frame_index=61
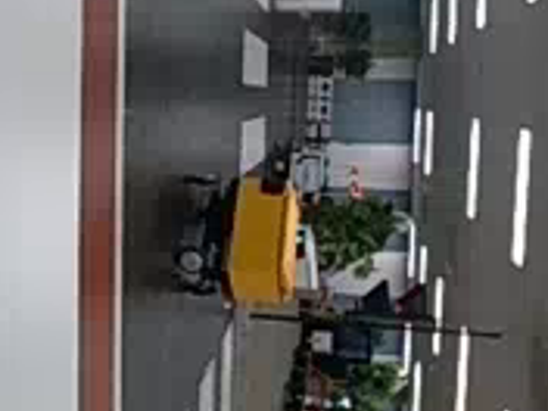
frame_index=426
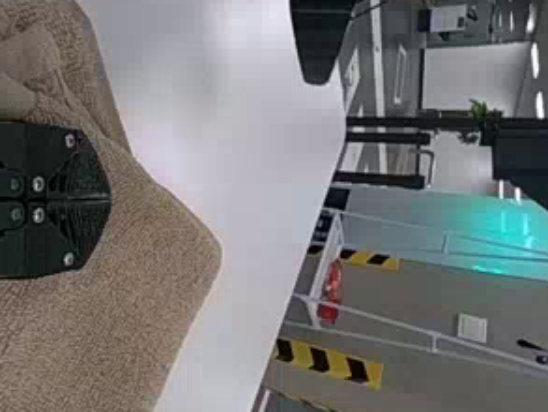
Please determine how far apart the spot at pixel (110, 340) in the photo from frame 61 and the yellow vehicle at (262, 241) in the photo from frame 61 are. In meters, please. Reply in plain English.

Somewhere around 1.29 meters.

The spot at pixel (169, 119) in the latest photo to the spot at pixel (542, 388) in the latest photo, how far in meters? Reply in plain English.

That's roughly 2.08 meters.

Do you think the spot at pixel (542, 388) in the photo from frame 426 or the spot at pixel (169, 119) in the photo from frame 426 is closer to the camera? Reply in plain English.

The spot at pixel (169, 119) in the photo from frame 426 is nearer the lens.

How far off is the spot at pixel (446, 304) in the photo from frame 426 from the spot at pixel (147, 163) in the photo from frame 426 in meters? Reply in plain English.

roughly 2.14 meters

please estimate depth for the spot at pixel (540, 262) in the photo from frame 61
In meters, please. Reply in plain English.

Close to 5.95 meters.

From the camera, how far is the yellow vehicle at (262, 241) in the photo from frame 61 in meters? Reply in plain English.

4.34 meters.

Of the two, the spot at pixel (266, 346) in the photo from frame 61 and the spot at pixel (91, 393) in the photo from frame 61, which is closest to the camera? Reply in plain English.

It looks like the spot at pixel (91, 393) in the photo from frame 61 is nearer.

